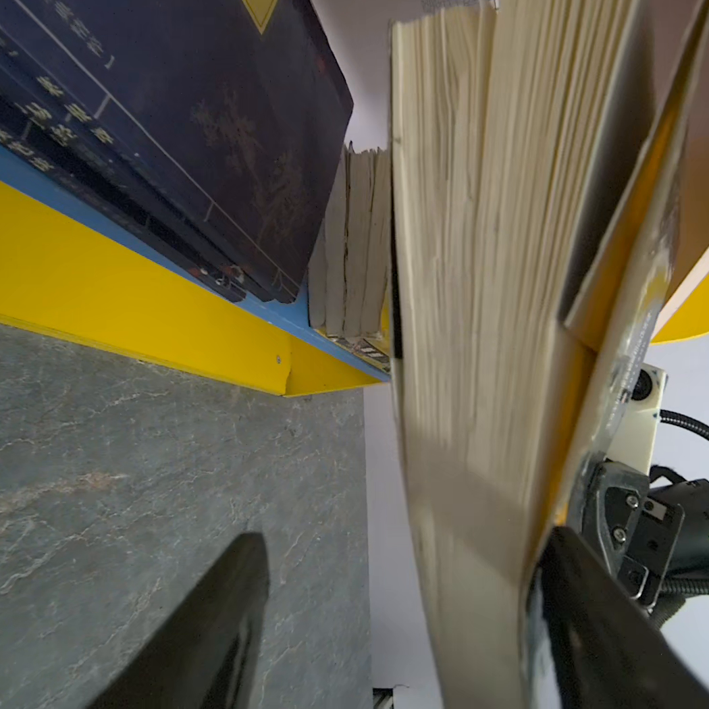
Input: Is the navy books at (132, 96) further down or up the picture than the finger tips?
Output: up
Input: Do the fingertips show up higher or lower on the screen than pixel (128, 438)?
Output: lower
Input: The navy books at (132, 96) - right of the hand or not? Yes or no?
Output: no
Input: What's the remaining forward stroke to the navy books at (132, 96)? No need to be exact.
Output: 0.10 m
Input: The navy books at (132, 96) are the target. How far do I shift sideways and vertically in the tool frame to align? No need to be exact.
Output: left by 0.08 m and up by 0.08 m
